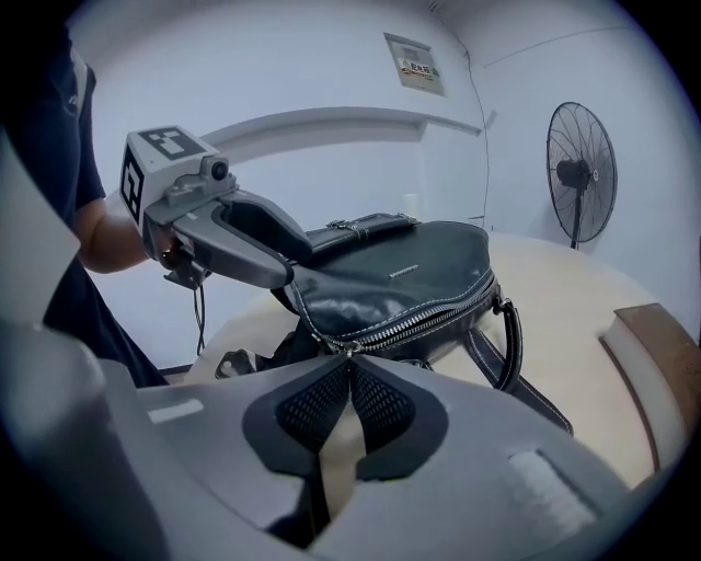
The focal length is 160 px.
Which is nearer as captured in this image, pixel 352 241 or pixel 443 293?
pixel 443 293

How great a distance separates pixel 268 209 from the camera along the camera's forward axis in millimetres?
154

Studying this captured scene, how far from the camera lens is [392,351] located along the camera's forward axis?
0.352 feet

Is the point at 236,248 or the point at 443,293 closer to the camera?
the point at 236,248

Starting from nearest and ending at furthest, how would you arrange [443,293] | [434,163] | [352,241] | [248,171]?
[443,293]
[352,241]
[248,171]
[434,163]

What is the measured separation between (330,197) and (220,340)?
92.7 centimetres

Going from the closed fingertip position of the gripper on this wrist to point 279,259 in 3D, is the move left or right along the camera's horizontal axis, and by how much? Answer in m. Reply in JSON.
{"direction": "left", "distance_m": 0.049}

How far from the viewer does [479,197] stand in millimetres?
1090

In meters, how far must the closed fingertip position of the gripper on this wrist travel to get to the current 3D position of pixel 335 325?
0.019

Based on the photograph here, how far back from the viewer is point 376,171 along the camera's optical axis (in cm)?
96.4

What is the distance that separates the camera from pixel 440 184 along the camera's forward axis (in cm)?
106.2

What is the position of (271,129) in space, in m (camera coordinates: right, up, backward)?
(-0.460, 0.821, -0.691)

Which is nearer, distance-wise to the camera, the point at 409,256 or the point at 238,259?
the point at 238,259

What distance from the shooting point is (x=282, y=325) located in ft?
0.870

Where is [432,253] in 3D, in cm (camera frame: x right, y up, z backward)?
(9.3, 2.5, -18.1)

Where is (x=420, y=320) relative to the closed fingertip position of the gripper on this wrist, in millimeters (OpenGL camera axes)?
(55, 21, -4)

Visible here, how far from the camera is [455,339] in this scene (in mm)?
137

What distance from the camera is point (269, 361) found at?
174 millimetres

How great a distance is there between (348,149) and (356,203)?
1.123 feet

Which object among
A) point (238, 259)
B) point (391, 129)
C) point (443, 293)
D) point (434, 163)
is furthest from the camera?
point (434, 163)

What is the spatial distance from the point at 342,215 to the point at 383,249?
866mm

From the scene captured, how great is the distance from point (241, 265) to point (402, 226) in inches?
9.49

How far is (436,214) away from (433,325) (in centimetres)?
129.9

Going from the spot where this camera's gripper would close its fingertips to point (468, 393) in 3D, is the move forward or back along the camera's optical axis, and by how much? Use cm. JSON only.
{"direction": "back", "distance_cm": 5.7}

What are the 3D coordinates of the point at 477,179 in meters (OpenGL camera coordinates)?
(0.999, 0.774, -1.027)

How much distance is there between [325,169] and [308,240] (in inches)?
37.35

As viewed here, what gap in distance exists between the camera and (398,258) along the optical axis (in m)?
0.197
